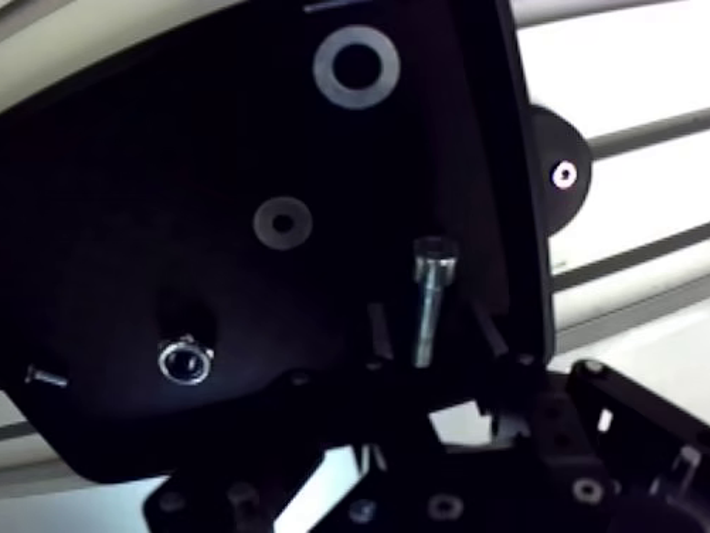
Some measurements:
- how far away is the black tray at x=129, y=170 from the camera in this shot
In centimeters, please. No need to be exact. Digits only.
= 15
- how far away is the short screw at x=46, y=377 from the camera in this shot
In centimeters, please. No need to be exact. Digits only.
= 18
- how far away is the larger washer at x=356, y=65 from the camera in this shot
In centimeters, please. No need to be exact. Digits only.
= 14
